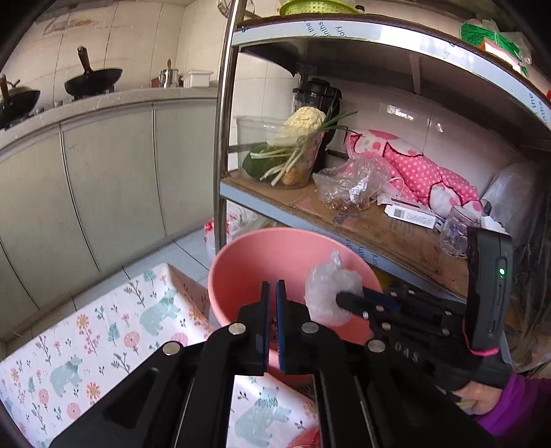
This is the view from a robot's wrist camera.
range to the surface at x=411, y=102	46.7 centimetres
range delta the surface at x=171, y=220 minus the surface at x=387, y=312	84.0 centimetres
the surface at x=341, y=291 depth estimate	19.3 centimetres
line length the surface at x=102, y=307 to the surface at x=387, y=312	31.6 centimetres
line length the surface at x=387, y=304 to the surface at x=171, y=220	103.7 centimetres
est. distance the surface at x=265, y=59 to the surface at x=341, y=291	60.1 centimetres
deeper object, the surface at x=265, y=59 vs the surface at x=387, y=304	The surface at x=265, y=59
